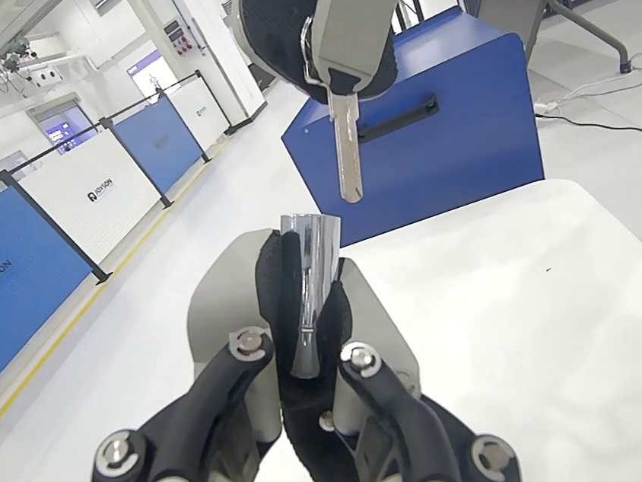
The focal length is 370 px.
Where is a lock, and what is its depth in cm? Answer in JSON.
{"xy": [314, 242], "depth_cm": 11.0}
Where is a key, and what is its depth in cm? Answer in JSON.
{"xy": [347, 151], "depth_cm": 12.6}
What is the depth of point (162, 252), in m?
3.217
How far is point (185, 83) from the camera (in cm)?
558.2
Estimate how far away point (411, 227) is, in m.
0.646
